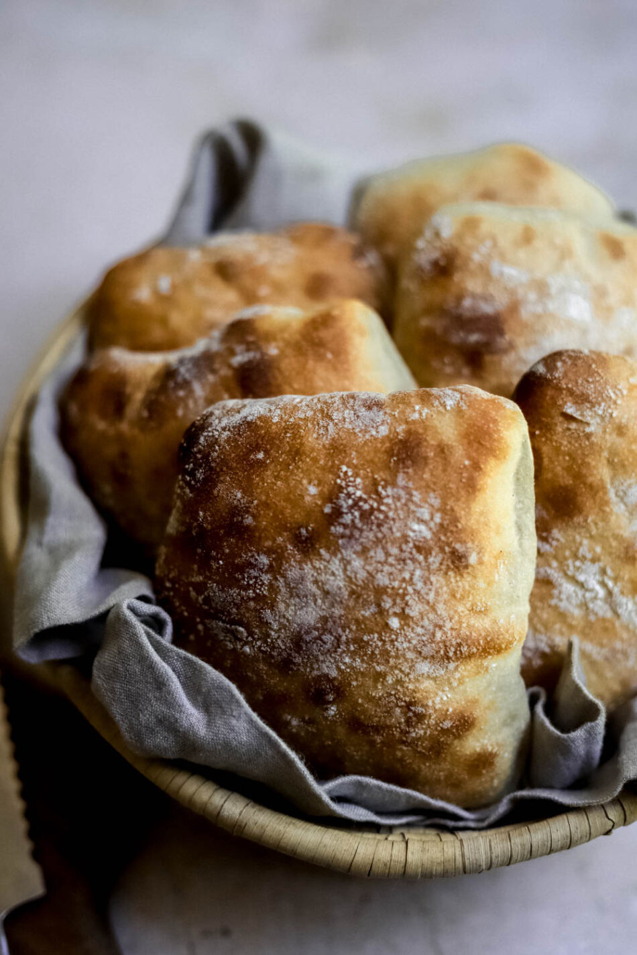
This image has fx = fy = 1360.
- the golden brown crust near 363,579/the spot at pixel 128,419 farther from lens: the spot at pixel 128,419
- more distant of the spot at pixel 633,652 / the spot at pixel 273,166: the spot at pixel 273,166
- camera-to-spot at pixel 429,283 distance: 40.4 cm
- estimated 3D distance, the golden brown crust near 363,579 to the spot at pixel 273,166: 19.9 cm
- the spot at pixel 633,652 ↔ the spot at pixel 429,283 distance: 12.4 cm
